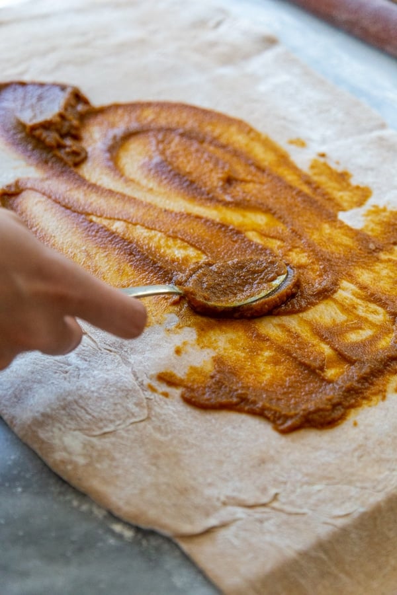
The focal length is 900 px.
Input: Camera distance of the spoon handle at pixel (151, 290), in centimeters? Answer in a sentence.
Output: In this image, the depth of the spoon handle at pixel (151, 290) is roughly 48.1 cm.
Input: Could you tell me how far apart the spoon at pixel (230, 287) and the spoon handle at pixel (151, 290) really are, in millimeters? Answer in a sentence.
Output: The estimated distance from the spoon handle at pixel (151, 290) to the spoon at pixel (230, 287) is 51 mm.
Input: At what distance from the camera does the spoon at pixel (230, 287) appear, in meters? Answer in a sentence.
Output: The range from the camera to the spoon at pixel (230, 287) is 0.508 m.
